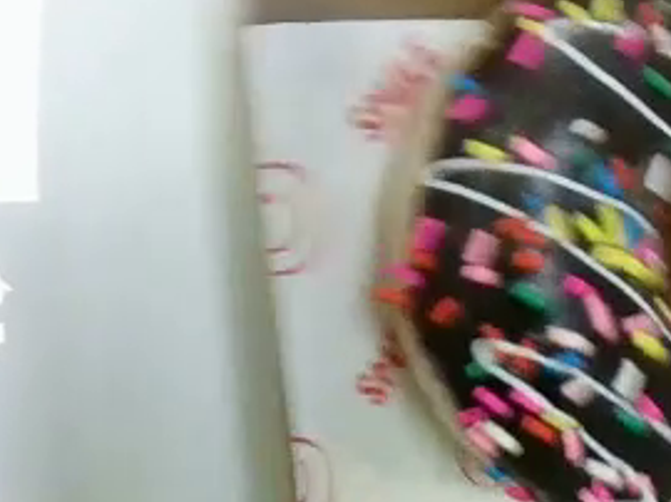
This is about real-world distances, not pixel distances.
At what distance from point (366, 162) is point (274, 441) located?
0.048 meters

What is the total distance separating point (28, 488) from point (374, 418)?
0.058m

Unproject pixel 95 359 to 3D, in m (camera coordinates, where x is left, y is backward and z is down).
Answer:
(0.038, -0.139, 0.017)

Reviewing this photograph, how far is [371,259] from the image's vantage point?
14.9 cm

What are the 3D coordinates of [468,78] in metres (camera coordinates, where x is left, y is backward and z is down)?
(-0.020, -0.134, -0.026)

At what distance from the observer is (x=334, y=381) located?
0.148m

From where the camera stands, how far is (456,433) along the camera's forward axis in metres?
0.141

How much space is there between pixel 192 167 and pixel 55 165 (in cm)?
2.2

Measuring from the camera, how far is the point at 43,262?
135 millimetres

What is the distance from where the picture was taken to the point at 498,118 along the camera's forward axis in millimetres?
133

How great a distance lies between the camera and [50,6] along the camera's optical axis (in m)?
0.135

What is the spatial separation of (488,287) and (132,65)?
6.6 centimetres

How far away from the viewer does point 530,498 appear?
0.139 m

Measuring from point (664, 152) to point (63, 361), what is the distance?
0.101 m

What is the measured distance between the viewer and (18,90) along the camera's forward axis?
13.3 centimetres

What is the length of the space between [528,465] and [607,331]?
0.025 meters

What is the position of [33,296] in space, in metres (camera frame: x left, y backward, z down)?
(0.047, -0.135, 0.006)

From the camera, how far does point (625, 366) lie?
13.4 centimetres
